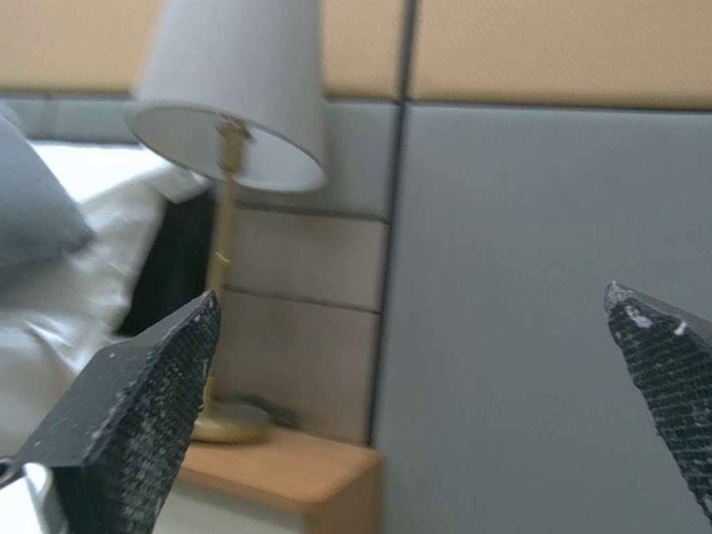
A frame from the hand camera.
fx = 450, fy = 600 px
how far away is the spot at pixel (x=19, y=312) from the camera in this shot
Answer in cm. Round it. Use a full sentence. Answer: The spot at pixel (x=19, y=312) lies at roughly 54cm from the camera.
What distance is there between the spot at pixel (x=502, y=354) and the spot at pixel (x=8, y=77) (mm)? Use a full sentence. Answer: The estimated distance from the spot at pixel (x=8, y=77) to the spot at pixel (x=502, y=354) is 1232mm.
